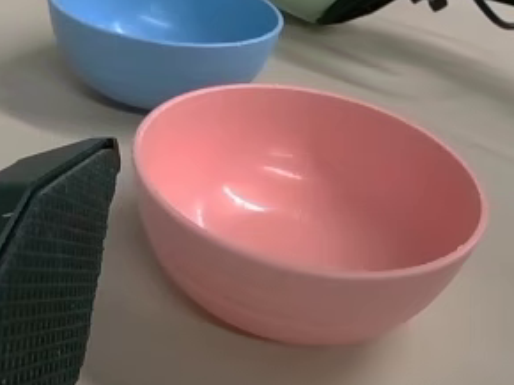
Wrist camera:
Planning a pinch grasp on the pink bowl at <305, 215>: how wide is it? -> ~12.0 cm
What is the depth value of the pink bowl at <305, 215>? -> ~31.1 cm
